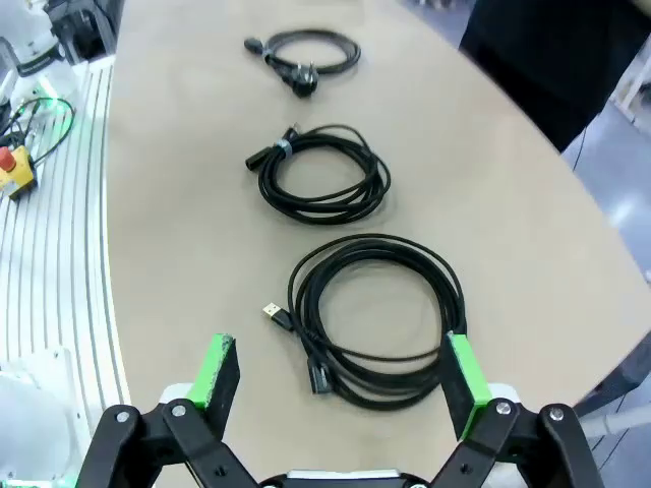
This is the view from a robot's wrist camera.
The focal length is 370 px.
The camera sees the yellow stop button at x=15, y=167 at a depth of 519 mm.
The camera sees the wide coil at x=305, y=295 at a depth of 321 mm.
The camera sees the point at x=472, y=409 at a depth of 95 mm.
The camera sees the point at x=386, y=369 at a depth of 301 mm.
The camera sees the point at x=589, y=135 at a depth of 1908 mm.
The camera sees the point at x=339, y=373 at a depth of 291 mm.
